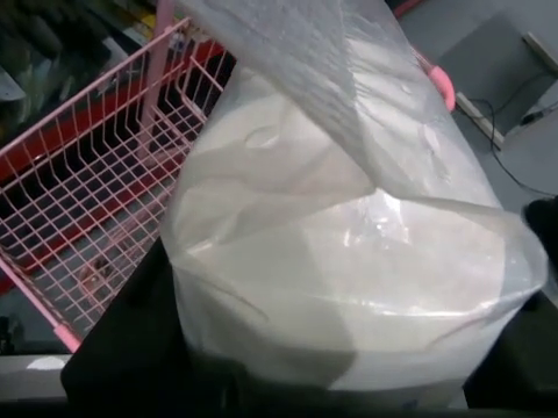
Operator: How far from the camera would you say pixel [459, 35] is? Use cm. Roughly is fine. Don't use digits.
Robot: One hundred eighty-eight centimetres.
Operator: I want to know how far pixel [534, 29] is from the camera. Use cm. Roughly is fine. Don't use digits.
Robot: Two hundred six centimetres.
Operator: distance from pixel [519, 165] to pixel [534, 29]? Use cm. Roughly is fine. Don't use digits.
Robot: Ninety-one centimetres.
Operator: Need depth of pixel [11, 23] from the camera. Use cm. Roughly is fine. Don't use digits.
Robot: Seventy-four centimetres.
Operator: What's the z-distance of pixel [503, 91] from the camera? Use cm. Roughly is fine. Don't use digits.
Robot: One hundred eighty-seven centimetres.
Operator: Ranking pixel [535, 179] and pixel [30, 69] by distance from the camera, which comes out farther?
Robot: Pixel [535, 179].
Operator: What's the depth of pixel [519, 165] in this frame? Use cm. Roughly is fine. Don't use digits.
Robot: One hundred seventy-one centimetres.
